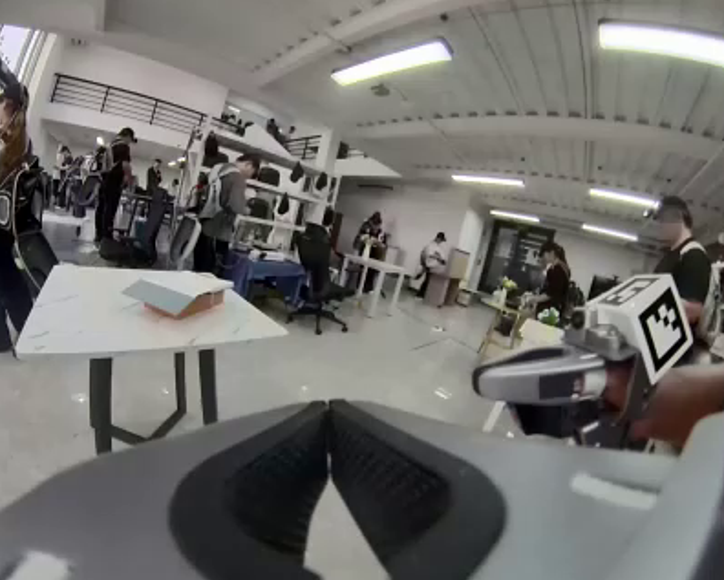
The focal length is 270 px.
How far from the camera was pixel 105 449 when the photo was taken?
0.558 metres

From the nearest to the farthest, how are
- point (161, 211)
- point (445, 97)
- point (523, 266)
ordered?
point (161, 211) → point (445, 97) → point (523, 266)

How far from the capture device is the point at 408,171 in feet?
17.587

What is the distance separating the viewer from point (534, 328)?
178.4cm

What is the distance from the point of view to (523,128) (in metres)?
2.830

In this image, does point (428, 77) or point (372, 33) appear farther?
point (428, 77)

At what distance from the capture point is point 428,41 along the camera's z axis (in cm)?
154.2

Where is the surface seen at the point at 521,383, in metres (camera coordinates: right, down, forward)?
(0.131, 0.076, 0.210)

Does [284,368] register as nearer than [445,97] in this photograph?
Yes

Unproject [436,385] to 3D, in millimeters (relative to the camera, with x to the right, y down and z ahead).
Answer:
(700, 887, 2533)

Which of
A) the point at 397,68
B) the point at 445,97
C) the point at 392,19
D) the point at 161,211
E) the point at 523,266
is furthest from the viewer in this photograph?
the point at 523,266

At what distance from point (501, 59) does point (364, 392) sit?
3097mm

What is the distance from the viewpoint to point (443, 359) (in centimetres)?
318.0

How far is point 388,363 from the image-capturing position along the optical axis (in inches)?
107.31

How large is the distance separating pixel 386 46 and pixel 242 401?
3.207 metres

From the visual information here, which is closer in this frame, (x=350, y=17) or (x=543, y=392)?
(x=543, y=392)

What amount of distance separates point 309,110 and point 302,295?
2868 mm

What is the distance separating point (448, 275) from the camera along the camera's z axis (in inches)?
227.95

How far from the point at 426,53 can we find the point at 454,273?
4597mm

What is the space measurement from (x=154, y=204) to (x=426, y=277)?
512.3 cm

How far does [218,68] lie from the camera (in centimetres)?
247.0

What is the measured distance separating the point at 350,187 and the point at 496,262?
365.7cm

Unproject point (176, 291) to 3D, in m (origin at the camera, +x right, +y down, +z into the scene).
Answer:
(-0.509, 0.011, 0.656)
